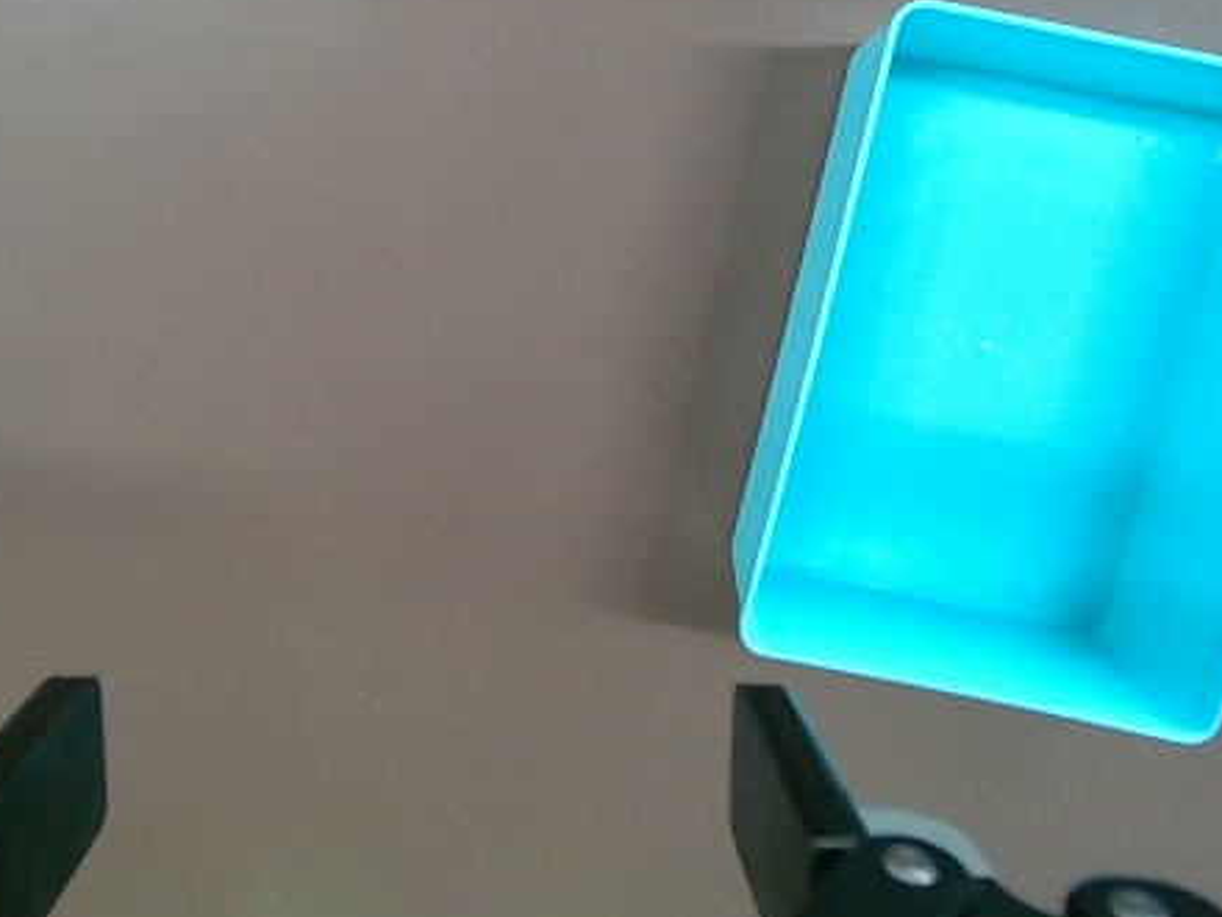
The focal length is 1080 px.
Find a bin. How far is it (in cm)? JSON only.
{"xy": [965, 632], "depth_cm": 58.6}
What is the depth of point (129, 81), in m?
0.61
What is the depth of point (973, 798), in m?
0.64
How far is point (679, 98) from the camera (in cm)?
59.0
